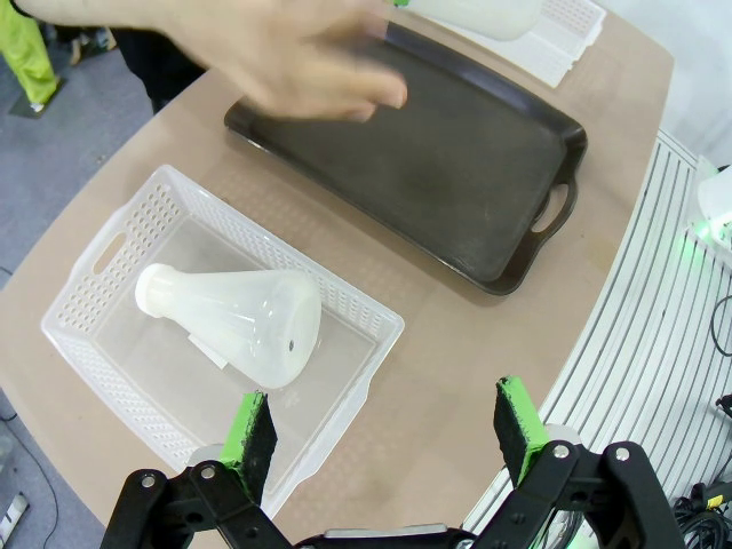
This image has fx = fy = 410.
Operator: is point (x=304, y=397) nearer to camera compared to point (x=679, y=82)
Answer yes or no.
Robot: Yes
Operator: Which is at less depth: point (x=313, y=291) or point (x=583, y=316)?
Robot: Point (x=313, y=291)
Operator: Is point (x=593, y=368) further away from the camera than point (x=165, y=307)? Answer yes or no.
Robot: Yes
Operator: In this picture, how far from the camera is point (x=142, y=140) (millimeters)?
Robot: 476 millimetres
